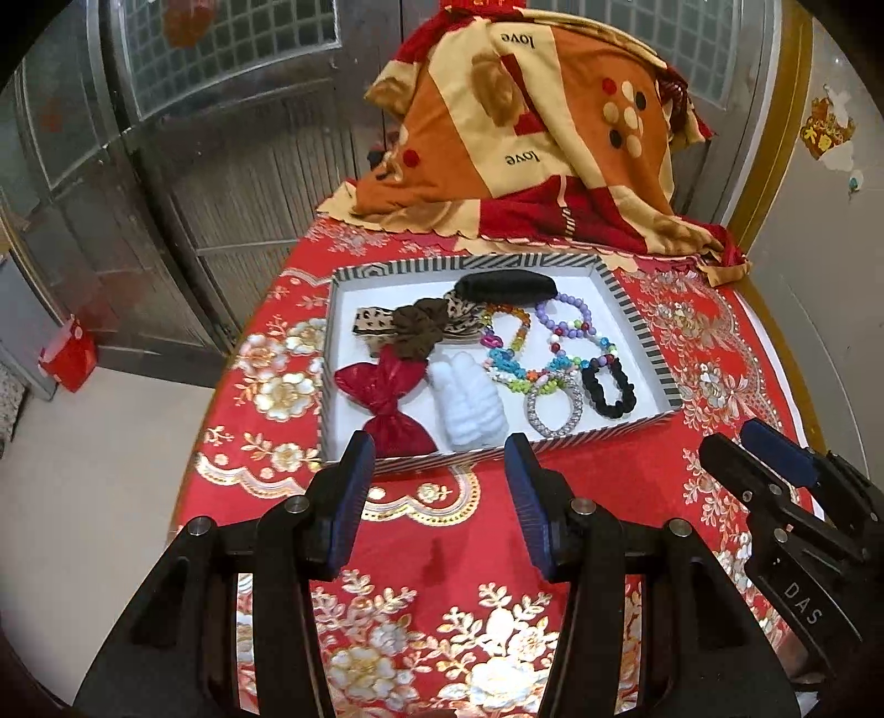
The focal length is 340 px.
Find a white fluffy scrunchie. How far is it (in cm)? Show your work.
Position in the image: (470, 404)
Edges: (435, 407), (497, 388)
Size in pixels = √((497 - 435)² + (407 - 388)²) = 65 px
True size ≈ 5.4 cm
Depth = focal length · true size / size in pixels = 340 · 5.4 / 65 = 28.2 cm
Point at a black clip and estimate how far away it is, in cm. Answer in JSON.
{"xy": [506, 288], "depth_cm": 34.9}
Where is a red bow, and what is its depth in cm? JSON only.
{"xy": [387, 401], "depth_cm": 28.3}
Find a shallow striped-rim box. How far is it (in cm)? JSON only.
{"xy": [641, 326], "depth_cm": 32.3}
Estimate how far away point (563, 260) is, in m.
0.391
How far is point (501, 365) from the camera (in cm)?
31.9
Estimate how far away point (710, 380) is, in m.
0.319
